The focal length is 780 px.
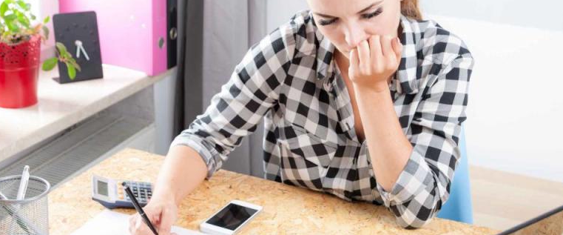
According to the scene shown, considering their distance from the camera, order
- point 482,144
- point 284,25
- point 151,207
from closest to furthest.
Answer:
1. point 151,207
2. point 284,25
3. point 482,144

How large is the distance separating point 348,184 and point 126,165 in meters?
0.44

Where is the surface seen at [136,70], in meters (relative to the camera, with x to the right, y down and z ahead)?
(-0.41, -0.13, 2.19)

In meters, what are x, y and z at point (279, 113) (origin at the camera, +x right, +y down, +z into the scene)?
(0.00, -0.01, 1.62)

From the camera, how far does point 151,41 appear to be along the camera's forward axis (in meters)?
2.14

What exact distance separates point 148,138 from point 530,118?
1139 millimetres

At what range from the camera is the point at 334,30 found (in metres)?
1.35

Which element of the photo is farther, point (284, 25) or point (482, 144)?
point (482, 144)

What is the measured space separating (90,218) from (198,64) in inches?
42.8

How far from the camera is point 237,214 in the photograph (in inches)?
53.9

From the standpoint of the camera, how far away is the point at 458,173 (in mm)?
1582

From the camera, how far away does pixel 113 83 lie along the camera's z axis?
207 centimetres

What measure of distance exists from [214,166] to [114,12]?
31.5 inches

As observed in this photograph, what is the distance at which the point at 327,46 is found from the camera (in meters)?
1.51

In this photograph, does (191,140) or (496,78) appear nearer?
(191,140)

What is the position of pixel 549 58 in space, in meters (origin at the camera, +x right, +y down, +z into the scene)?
(0.78, -0.17, 2.28)

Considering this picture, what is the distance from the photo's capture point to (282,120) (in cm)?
161

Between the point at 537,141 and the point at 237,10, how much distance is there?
983mm

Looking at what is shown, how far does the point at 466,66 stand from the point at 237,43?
958 millimetres

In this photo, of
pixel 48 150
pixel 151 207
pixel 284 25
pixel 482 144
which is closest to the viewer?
pixel 151 207

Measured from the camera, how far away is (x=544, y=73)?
7.55 feet

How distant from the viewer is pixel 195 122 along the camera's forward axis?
1.61m

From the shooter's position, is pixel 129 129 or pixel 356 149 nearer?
pixel 356 149
